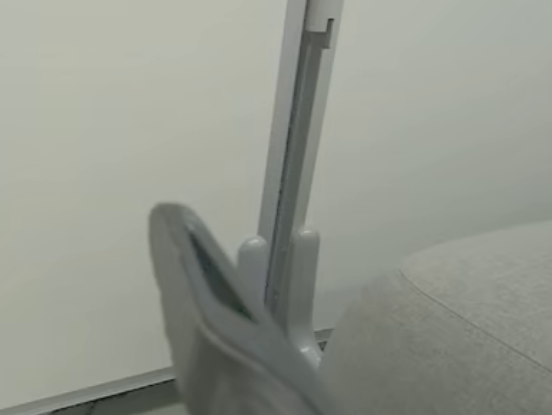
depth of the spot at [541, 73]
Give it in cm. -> Approx. 111.0 cm.
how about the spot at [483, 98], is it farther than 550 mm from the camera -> Yes.
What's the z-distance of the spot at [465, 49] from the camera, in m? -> Approx. 1.002 m.
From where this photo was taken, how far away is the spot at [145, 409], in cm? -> Approx. 95.0 cm.
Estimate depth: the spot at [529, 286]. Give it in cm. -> Approx. 62.8 cm.
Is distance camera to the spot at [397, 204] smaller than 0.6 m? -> No.
